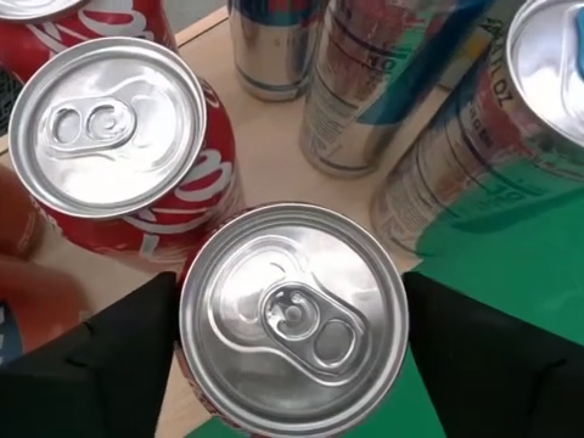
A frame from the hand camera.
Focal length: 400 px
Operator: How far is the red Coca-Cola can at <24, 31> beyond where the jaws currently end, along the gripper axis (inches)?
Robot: 1.4
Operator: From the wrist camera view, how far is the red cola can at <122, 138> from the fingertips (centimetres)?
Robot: 6.2
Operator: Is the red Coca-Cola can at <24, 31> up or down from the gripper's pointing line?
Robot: up
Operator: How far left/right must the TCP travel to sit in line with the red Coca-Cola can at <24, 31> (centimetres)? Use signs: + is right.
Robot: -8.0
